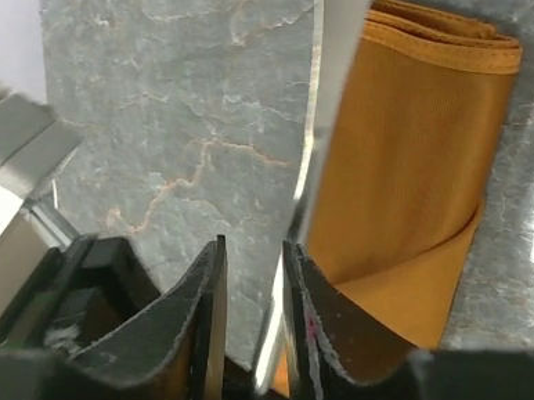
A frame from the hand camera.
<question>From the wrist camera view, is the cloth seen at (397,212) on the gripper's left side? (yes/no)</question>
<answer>No</answer>
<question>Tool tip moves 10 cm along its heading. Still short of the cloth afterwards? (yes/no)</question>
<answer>No</answer>
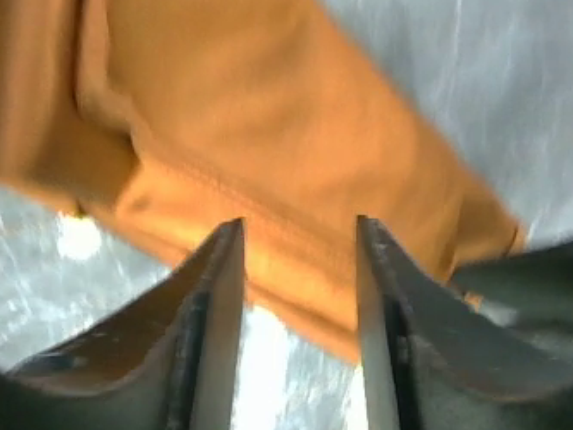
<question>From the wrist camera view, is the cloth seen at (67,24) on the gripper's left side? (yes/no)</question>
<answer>Yes</answer>
